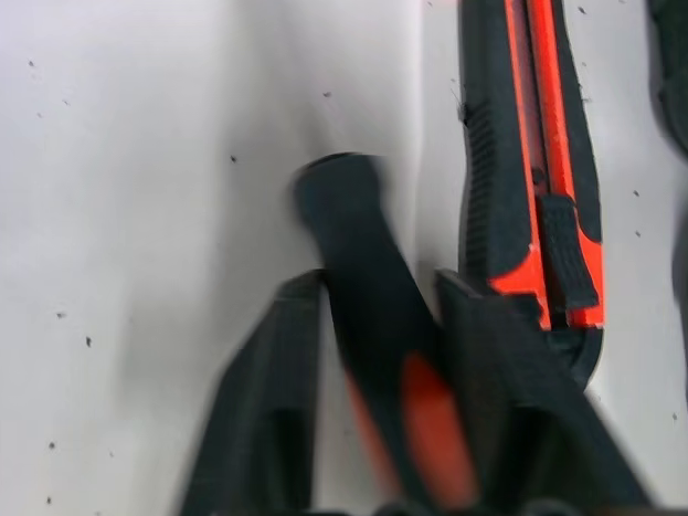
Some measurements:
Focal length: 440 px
the spot at [451, 254] z distance from camera	12 centimeters
how much farther the spot at [473, 135] is than the orange-and-black screwdriver at [367, 326]	4 centimeters
the spot at [406, 267]/the spot at [355, 39] closer to camera	the spot at [406, 267]
depth to the spot at [42, 452]	9 centimeters
range to the spot at [228, 258]	11 centimeters
